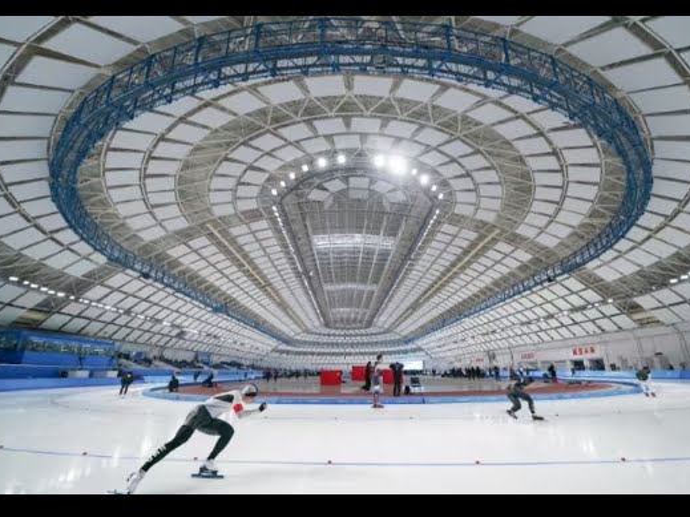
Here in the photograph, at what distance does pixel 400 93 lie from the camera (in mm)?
15023

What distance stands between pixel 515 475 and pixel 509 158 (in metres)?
16.8

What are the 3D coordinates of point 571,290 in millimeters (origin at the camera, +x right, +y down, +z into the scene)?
(22989, 3228, 37314)

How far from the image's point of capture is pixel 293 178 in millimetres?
21512

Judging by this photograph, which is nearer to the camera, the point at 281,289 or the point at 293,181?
the point at 293,181

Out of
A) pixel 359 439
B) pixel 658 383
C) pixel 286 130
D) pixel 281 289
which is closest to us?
pixel 359 439

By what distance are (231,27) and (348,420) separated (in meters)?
13.1

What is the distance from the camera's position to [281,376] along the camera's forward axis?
76.0 m

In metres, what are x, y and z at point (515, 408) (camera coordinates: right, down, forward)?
(5.04, 4.44, 10.94)

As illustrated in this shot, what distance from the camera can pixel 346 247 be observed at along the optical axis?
3654 cm

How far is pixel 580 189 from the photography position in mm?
19375

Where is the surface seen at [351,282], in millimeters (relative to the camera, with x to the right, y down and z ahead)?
(887, 3101, 48808)

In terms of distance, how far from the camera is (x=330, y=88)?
48.5 feet

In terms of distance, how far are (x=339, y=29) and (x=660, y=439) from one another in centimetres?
1422

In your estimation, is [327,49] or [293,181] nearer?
[327,49]

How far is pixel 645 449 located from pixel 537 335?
50.4 metres

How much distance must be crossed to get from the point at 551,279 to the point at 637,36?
20996mm

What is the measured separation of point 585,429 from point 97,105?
17019 mm

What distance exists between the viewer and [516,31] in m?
11.8

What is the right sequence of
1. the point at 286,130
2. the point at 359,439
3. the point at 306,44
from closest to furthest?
the point at 359,439
the point at 306,44
the point at 286,130

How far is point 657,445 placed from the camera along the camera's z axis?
6.53 metres

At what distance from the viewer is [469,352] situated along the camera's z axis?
71.9 meters

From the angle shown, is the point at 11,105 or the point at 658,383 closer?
the point at 11,105
